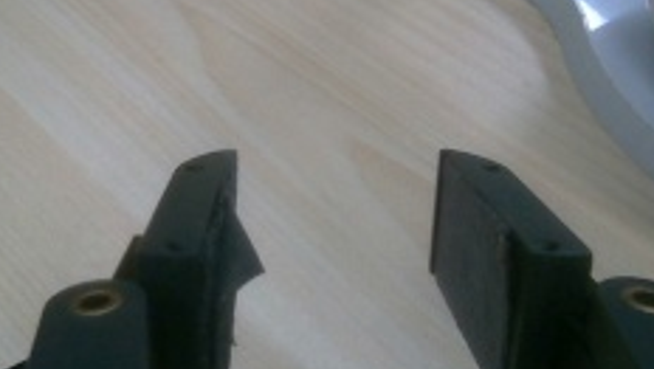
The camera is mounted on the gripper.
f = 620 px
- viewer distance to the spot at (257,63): 21.0 cm
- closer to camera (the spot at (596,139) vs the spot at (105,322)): the spot at (105,322)
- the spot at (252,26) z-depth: 21.9 cm
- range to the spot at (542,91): 21.8 cm
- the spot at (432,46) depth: 22.4 cm
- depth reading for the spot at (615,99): 20.7 cm
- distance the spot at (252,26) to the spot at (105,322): 17.1 cm
